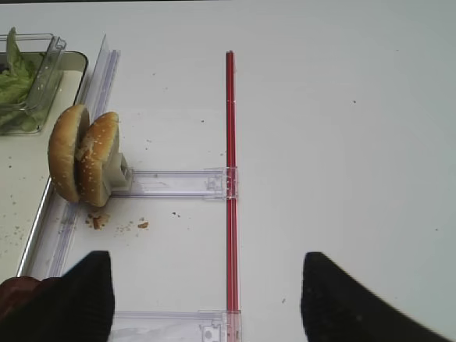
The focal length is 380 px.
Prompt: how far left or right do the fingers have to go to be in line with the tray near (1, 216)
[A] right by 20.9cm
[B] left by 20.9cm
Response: [B] left by 20.9cm

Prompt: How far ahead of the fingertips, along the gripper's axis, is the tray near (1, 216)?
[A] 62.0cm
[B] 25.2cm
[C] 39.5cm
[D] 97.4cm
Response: [B] 25.2cm

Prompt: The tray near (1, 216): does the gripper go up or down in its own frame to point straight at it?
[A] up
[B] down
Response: [B] down

